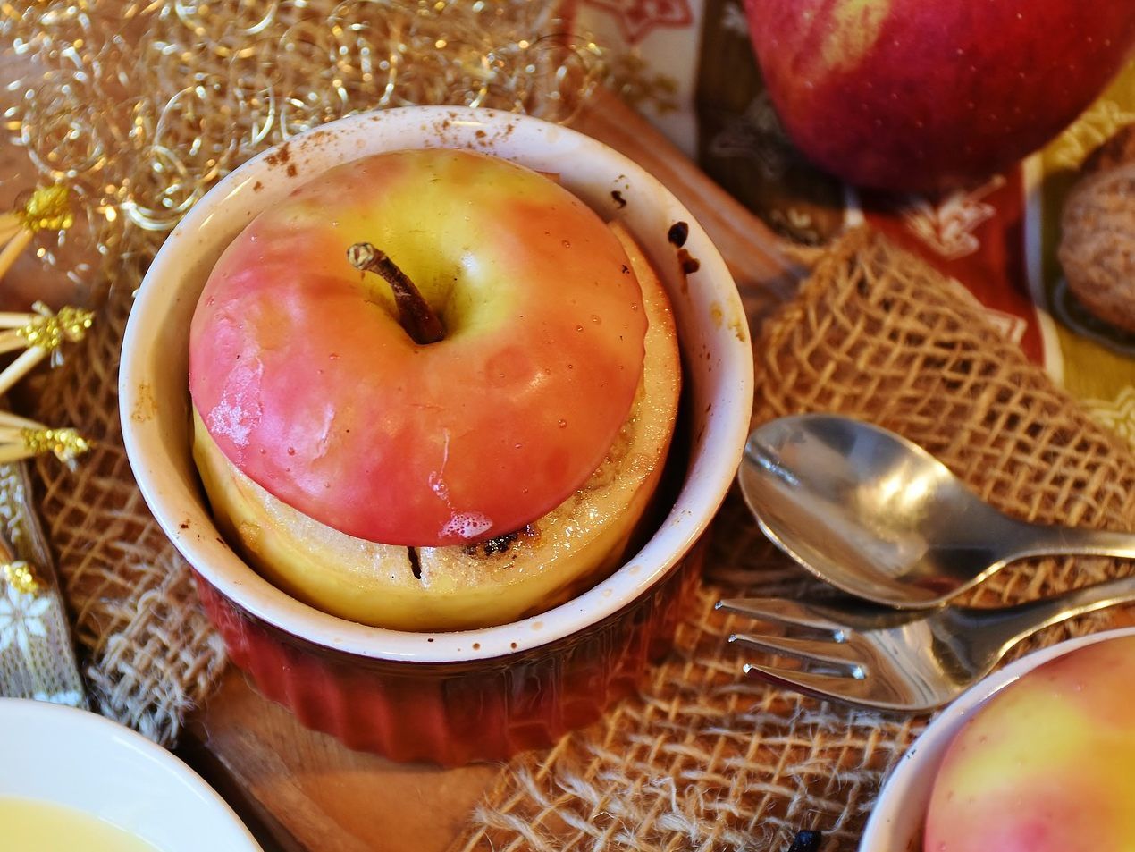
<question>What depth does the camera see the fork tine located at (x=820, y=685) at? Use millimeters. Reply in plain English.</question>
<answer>From the viewpoint of this photo, the fork tine located at (x=820, y=685) is 269 millimetres away.</answer>
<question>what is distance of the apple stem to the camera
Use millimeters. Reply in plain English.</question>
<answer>From where the picture was taken, the apple stem is about 230 millimetres away.</answer>
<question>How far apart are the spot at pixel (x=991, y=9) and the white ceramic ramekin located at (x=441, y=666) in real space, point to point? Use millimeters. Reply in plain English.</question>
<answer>From the spot at pixel (x=991, y=9) to the white ceramic ramekin located at (x=441, y=666) it is 158 millimetres.</answer>
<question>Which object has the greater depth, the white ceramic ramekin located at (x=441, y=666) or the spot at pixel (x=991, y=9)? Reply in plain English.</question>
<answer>Out of the white ceramic ramekin located at (x=441, y=666) and the spot at pixel (x=991, y=9), the one further from the camera is the spot at pixel (x=991, y=9).</answer>
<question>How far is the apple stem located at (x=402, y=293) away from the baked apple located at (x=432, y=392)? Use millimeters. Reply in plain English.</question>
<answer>From the apple stem located at (x=402, y=293) to the baked apple located at (x=432, y=392) it is 15 millimetres.</answer>
